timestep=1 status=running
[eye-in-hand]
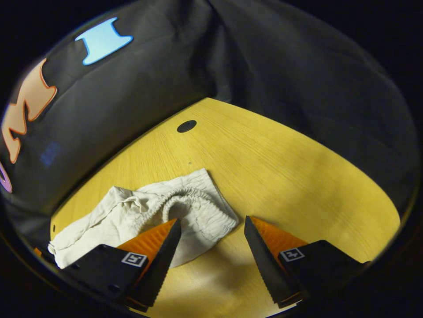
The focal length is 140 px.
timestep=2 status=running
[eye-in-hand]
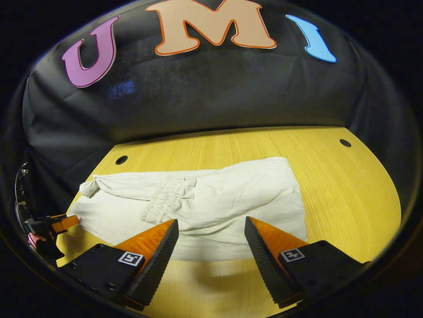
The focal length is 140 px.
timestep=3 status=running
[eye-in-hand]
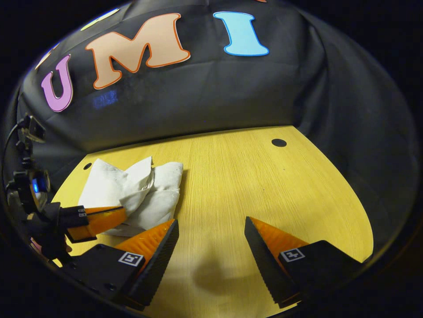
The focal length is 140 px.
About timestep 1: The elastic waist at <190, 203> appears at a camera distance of 16.0 centimeters.
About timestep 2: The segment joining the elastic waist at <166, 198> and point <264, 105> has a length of 43.3 centimeters.
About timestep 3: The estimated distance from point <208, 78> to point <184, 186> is 39.6 centimeters.
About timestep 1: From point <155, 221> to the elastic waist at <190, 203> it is 5.2 centimeters.
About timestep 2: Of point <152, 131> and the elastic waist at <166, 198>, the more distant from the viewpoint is point <152, 131>.
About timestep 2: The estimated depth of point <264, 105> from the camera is 42.4 centimeters.
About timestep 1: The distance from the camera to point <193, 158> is 25.0 centimeters.
